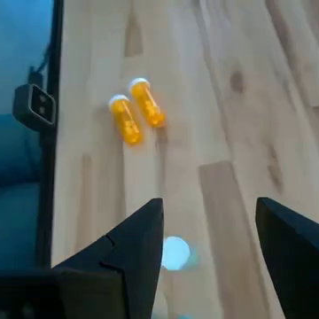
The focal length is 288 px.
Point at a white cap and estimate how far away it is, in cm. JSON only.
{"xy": [175, 253], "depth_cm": 30.0}
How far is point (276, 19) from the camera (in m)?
0.385
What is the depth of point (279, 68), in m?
0.356
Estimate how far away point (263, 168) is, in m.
0.314
